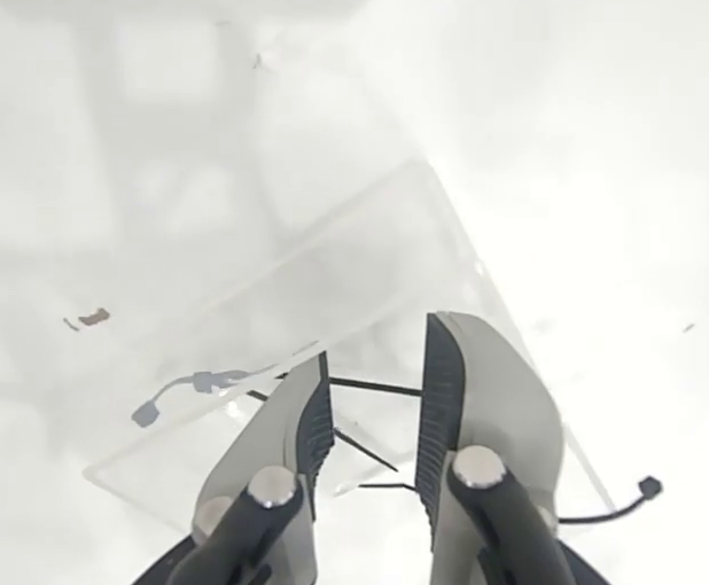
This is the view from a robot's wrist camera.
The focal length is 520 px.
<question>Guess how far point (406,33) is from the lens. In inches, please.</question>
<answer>4.2 in</answer>
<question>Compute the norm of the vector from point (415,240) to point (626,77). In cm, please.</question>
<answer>5.7 cm</answer>
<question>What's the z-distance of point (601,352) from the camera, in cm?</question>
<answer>15.2 cm</answer>
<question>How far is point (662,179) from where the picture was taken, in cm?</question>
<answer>12.5 cm</answer>
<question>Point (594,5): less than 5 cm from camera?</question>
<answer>no</answer>
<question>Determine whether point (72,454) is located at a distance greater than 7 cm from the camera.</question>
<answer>yes</answer>
